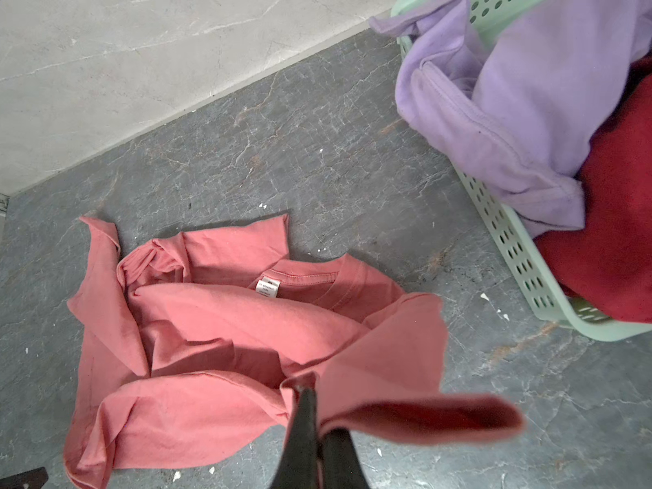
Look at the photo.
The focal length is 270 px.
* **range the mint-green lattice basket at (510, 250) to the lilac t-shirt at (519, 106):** 11.9 cm
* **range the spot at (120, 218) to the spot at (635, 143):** 61.9 cm
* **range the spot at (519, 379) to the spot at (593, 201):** 16.4 cm
